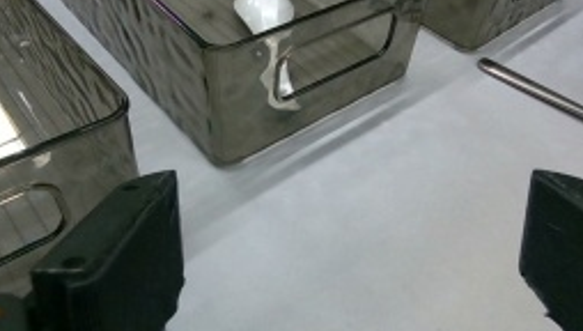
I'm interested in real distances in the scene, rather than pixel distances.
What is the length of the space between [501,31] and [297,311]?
10.65 inches

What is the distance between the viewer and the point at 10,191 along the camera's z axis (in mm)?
169

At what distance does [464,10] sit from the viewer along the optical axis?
33.8 centimetres

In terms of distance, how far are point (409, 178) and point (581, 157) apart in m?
0.112

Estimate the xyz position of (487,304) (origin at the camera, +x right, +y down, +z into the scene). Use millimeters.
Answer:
(89, 63, 222)

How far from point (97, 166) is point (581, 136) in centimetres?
27.9

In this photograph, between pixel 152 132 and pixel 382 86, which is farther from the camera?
pixel 382 86

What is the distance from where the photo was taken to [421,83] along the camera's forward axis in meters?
0.327

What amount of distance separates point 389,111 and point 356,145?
0.039 metres

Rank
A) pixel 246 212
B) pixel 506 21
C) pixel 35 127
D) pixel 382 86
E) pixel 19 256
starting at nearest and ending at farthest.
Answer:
pixel 19 256
pixel 246 212
pixel 35 127
pixel 382 86
pixel 506 21

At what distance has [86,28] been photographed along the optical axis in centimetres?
34.1

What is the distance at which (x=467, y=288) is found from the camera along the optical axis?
0.227 metres

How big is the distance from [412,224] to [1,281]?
7.10 inches

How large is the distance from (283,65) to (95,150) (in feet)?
0.327

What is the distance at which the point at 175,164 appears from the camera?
26.6 cm

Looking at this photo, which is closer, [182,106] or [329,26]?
[329,26]

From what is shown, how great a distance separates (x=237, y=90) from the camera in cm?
23.1

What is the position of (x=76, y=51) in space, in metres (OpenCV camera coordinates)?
(-0.085, -0.045, 0.202)

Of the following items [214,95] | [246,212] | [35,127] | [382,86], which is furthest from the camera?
[382,86]

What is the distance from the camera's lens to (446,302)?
0.726 ft

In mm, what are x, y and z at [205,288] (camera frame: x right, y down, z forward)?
(-37, 54, 219)

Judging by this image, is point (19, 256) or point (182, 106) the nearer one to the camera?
point (19, 256)

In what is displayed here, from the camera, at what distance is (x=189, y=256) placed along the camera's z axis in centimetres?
23.0
